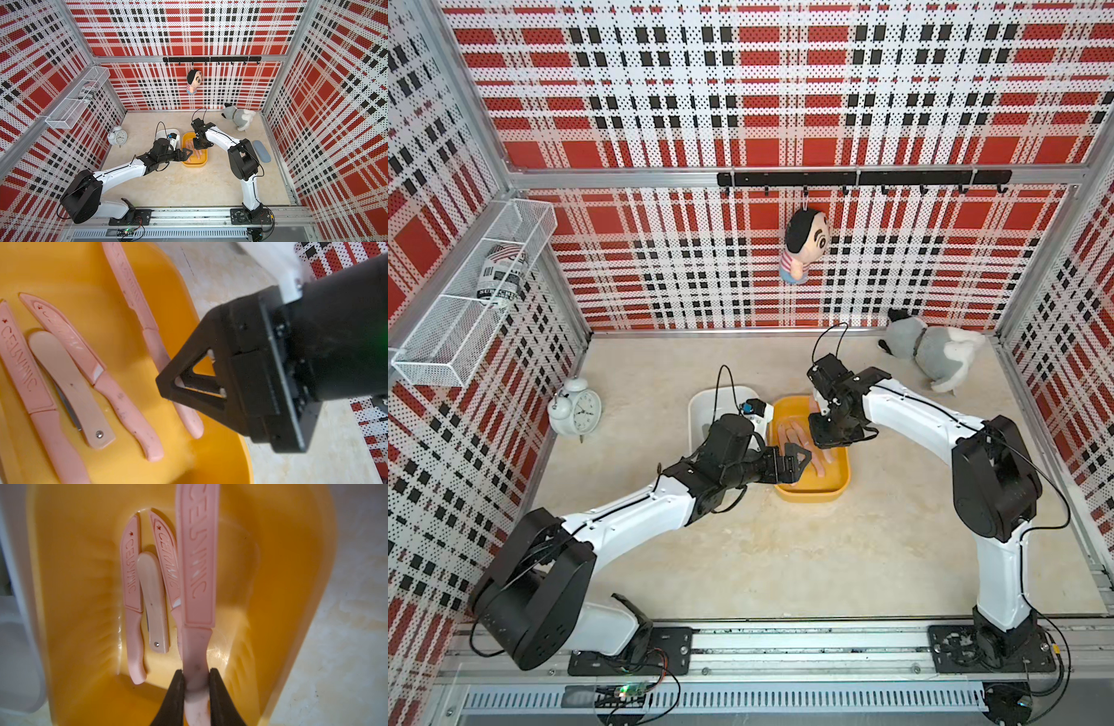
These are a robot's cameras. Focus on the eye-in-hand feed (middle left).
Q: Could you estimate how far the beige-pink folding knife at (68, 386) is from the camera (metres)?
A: 0.19 m
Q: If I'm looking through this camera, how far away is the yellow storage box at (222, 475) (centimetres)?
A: 22 cm
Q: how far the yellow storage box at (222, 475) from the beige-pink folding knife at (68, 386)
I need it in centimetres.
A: 15 cm
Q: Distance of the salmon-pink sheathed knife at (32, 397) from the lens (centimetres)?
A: 17 cm
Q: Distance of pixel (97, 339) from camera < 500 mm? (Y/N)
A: Y
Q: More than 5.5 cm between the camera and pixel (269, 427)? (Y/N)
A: Y
